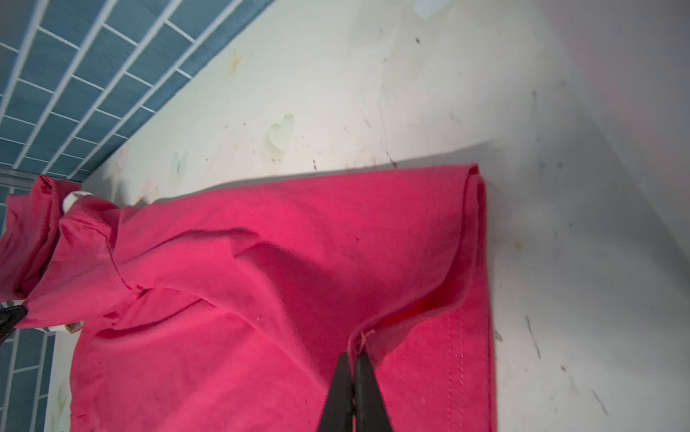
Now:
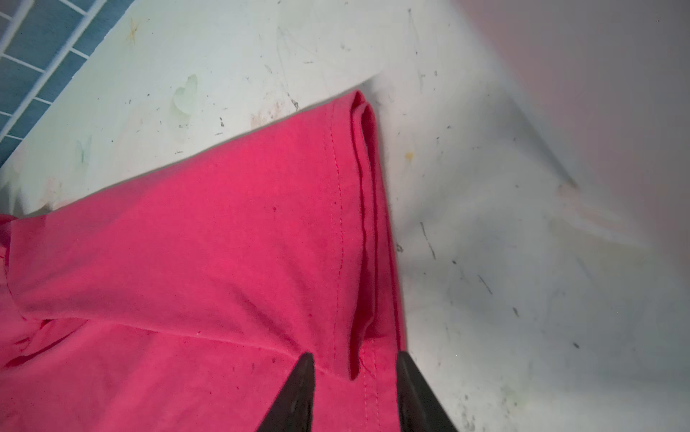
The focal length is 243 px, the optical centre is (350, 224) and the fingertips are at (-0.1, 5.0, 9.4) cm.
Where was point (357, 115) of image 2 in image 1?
[473, 181]
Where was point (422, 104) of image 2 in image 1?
[540, 194]
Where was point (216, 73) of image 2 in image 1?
[312, 117]
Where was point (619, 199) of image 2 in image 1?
out of view
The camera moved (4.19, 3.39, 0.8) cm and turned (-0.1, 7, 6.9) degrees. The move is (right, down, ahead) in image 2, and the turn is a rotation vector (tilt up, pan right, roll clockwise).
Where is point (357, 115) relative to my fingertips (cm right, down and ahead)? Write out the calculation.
In image 1: (473, 181)
Lens distortion: small
Corrected for the turn = (473, 181) rotated by (0.1, -7, -6.9) degrees = (432, 171)
Disparity in x = 432 − 357 = 75 px
Pixels from centre = 432 − 350 = 82 px
Depth = (focal length × move right − pixels from centre × move ahead) / disparity = (243 × 4.19 − 82 × 0.8) / 75 = (1018.17 − 65.6) / 75 = 952.57 / 75 = 12.7 cm
Right of the camera ≈ 0.4 cm
Down from the camera ≈ -5.3 cm
Offset = (right, down, depth) − fingertips = (0.4, -5.3, 12.7) − (-0.1, 5.0, 9.4) = (0.5, -10.3, 3.3) cm
If I closed now, would that point be between the fingertips? no
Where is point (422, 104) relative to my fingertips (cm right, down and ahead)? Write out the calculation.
In image 1: (540, 194)
Lens distortion: small, but non-square pixels can throw off triangulation
Estimated depth ≈ 12.9 cm
Right of the camera ≈ 3.9 cm
Down from the camera ≈ -6.0 cm
Offset = (right, down, depth) − fingertips = (3.9, -6.0, 12.9) − (-0.1, 5.0, 9.4) = (4.0, -11.0, 3.5) cm
If I closed now, would that point be between the fingertips? no
